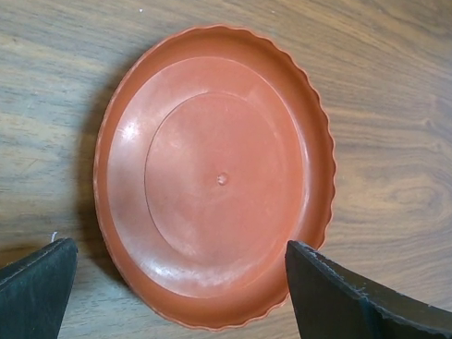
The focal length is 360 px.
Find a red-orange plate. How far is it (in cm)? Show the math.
Location: (213, 171)
Endpoints: (214, 26), (214, 329)
Size in pixels = 329 - 26 = 303 px
True size ≈ 17.0 cm
Depth = focal length * true size / size in pixels = 360 * 17.0 / 303 = 20.2 cm
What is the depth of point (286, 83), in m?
0.24
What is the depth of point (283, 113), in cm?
24.8
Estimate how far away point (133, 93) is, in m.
0.19
